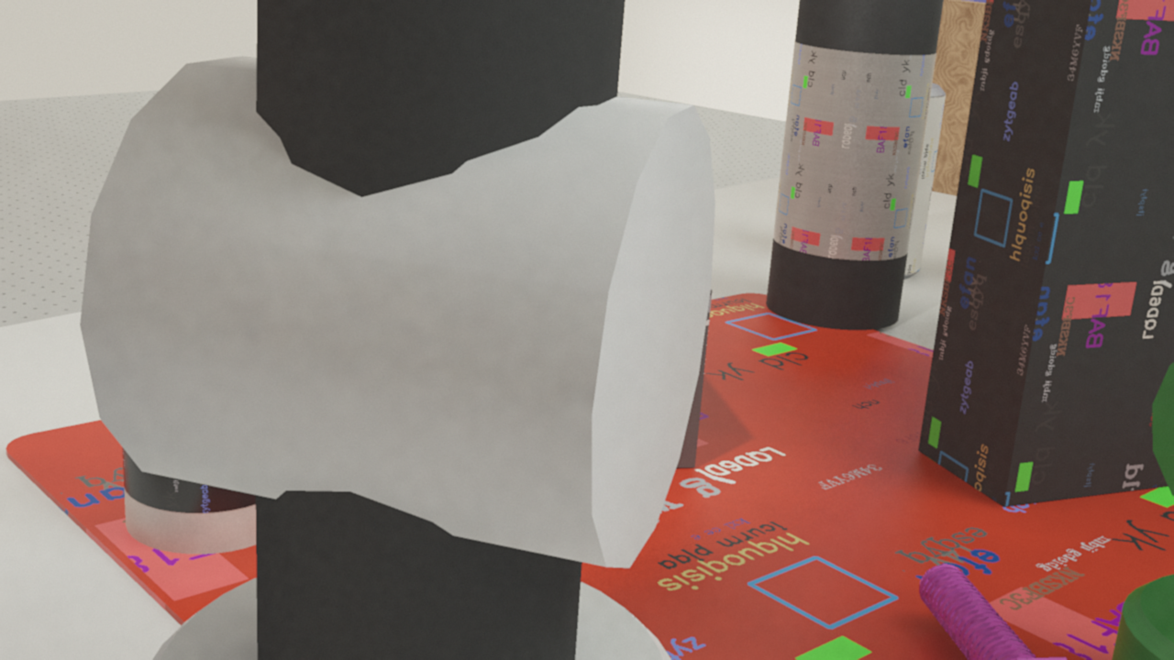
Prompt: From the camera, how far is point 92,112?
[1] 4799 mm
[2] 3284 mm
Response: [1] 4799 mm

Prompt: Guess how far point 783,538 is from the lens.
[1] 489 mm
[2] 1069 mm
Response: [1] 489 mm

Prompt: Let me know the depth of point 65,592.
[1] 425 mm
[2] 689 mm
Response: [1] 425 mm

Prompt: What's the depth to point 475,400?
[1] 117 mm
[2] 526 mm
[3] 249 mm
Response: [3] 249 mm

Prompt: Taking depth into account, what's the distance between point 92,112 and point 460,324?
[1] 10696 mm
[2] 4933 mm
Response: [2] 4933 mm

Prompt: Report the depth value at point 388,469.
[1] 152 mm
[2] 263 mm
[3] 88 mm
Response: [2] 263 mm

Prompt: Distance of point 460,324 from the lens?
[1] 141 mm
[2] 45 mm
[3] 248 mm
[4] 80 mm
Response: [3] 248 mm

